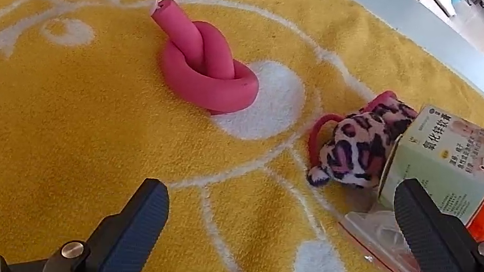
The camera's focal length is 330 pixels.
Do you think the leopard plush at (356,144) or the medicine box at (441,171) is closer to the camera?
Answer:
medicine box
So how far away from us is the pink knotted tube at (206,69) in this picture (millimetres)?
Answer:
176
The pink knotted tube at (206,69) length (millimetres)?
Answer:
70
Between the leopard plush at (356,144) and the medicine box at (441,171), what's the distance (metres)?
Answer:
0.053
